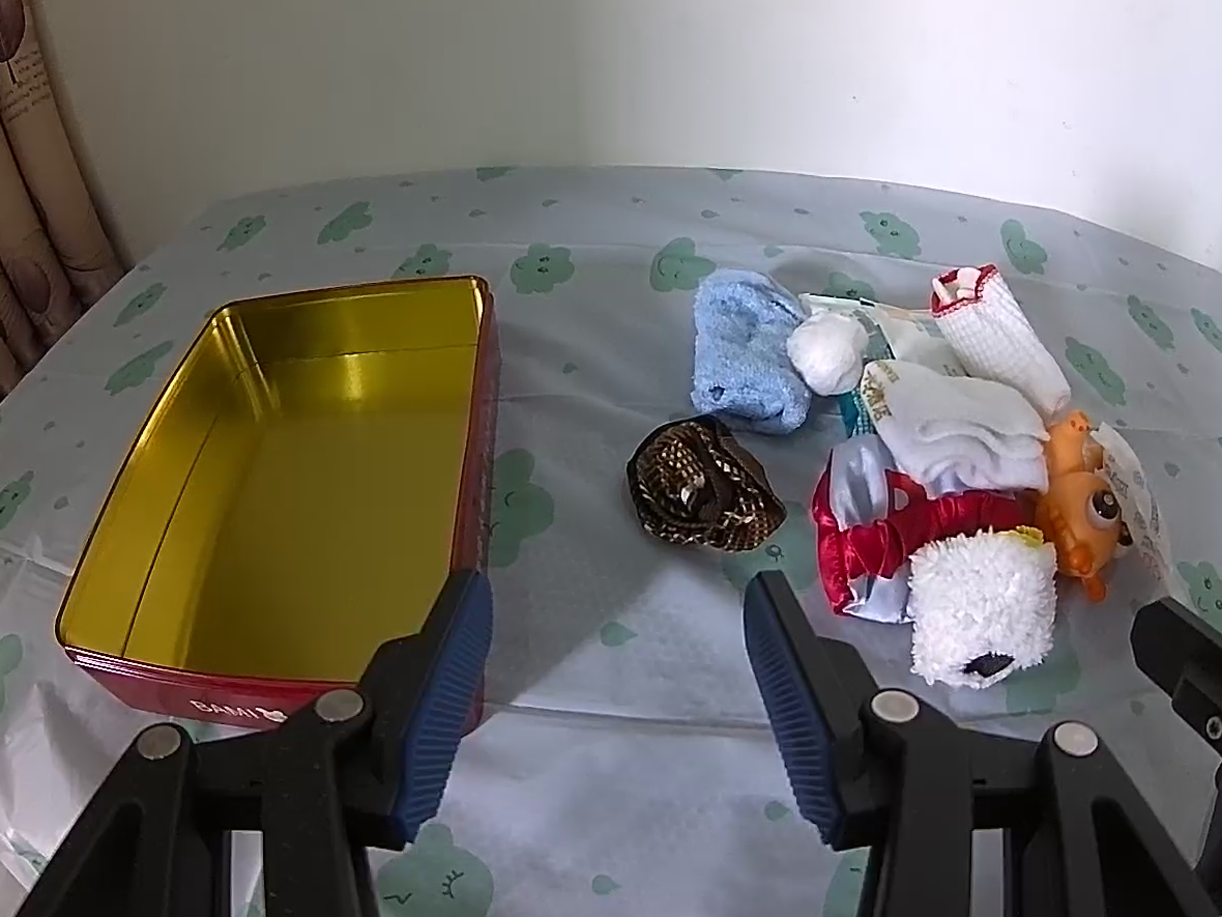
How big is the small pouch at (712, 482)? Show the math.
Actual span ≈ 5.5 cm
Edge pixels: (652, 536), (748, 451)
Span in the image = √((748 − 652)² + (536 − 451)²) = 128 px
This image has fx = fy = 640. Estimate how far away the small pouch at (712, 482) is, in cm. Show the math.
Depth = focal length × actual span ÷ span in the image = 640 × 5.5 ÷ 128 = 27.5 cm
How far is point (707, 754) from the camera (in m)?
0.201
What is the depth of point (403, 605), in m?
0.258
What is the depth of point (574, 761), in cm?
20.2
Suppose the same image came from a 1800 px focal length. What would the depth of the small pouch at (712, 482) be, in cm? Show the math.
Depth = focal length × actual span ÷ span in the image = 1800 × 5.5 ÷ 128 = 77.3 cm
